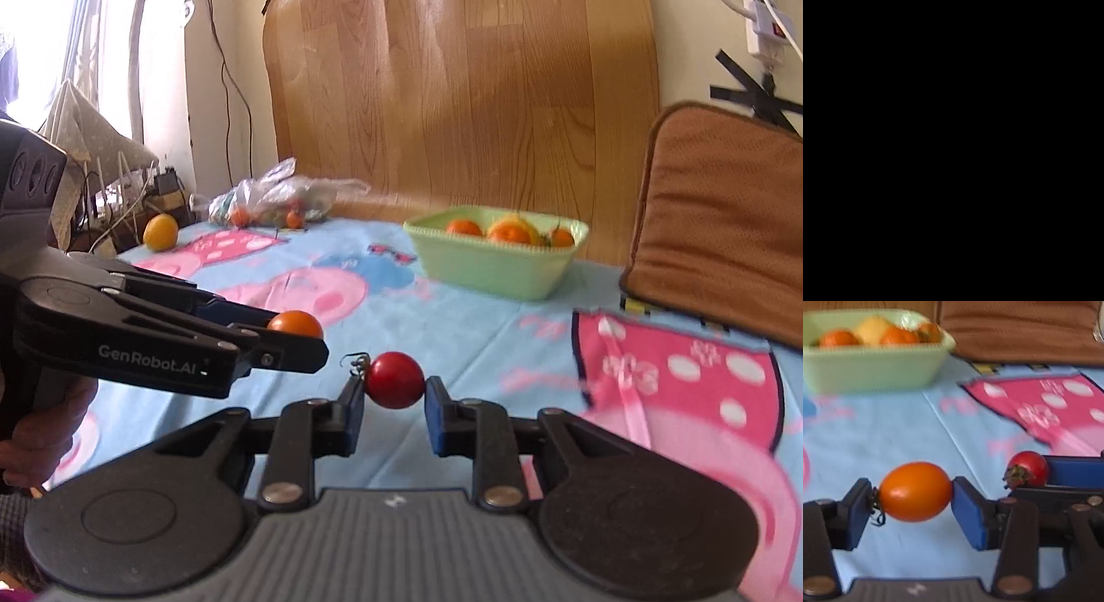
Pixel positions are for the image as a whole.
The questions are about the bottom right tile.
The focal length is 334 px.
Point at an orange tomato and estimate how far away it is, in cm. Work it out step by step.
Pixel: (916, 492)
Opposite edges: (915, 461), (915, 522)
Size in pixels = 522 - 461 = 61 px
True size ≈ 2.8 cm
Distance = focal length * true size / size in pixels = 334 * 2.8 / 61 = 15.3 cm
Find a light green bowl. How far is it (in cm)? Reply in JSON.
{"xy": [870, 365], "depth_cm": 30.9}
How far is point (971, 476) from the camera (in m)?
0.242
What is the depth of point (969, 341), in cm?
49.8
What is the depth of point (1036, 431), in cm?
30.1
